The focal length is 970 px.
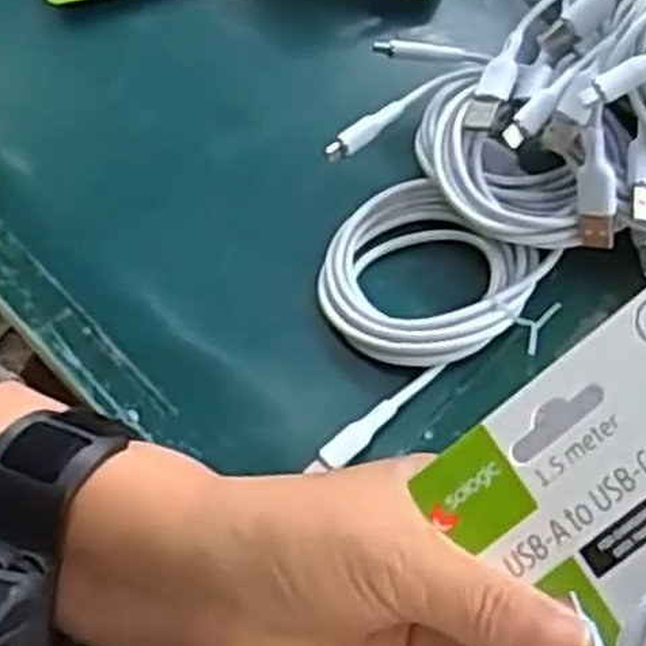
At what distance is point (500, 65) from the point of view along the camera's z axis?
381 millimetres

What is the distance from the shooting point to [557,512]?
0.27 meters

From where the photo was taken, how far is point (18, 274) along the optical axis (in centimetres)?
42.9

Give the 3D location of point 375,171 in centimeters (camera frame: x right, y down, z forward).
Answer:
(2.3, -6.7, 42.6)

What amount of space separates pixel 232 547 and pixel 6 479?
0.08m

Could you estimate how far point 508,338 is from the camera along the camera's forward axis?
1.229 ft

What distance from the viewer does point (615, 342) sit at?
0.27m

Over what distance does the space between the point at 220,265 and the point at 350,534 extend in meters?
0.18

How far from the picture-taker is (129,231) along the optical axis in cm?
43.7

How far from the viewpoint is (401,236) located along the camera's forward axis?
0.40 m

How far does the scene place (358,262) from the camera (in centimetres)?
40.1

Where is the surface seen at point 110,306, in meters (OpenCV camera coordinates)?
(-0.087, -0.008, 0.420)

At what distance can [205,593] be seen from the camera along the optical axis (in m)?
0.28

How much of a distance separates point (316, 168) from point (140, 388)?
4.86 inches

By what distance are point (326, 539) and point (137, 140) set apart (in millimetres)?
257

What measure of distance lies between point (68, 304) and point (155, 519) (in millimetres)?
153

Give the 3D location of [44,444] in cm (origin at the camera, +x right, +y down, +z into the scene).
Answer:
(-8.3, 3.5, 30.9)
